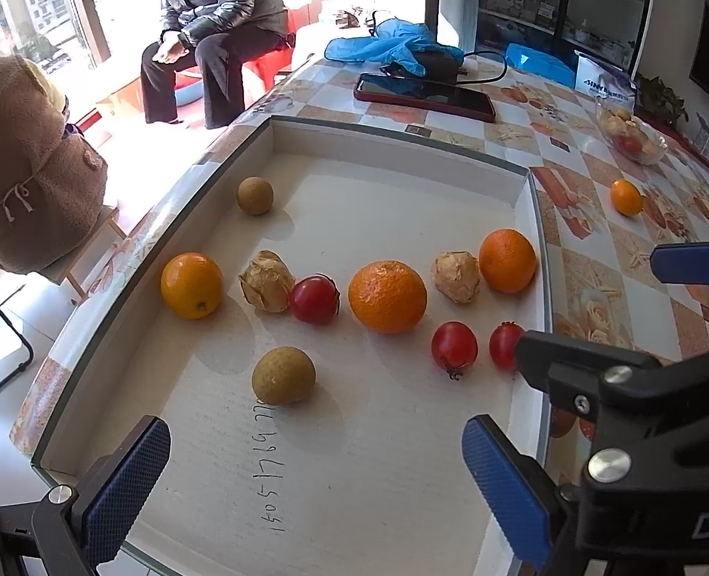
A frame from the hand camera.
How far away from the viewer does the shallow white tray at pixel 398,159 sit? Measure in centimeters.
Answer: Roughly 26 cm.
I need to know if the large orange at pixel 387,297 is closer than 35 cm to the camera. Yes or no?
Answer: Yes.
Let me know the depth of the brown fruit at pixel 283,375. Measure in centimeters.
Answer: The depth is 14 cm.
